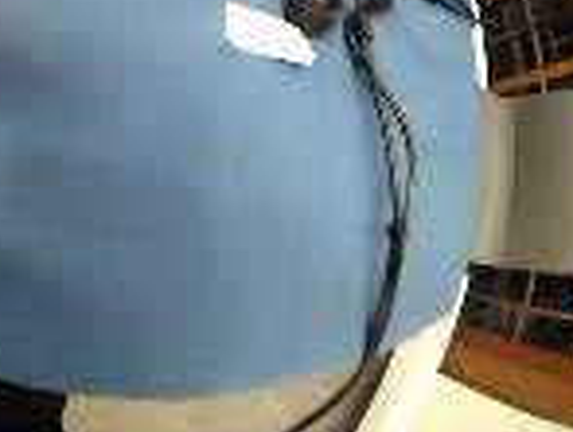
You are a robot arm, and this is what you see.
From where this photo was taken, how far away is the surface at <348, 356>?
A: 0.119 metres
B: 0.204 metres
B: 0.204 metres
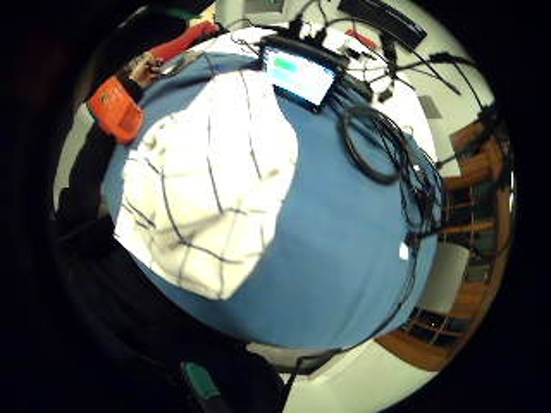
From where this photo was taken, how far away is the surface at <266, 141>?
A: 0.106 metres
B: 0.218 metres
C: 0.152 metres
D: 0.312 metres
C: 0.152 metres
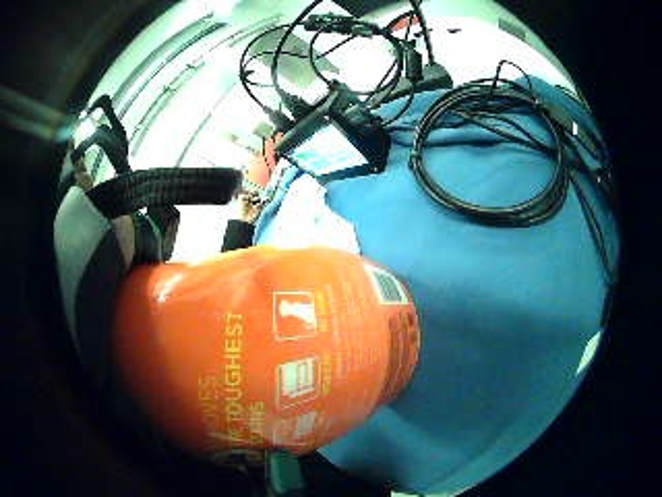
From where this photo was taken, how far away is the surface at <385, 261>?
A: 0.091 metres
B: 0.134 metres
B: 0.134 metres
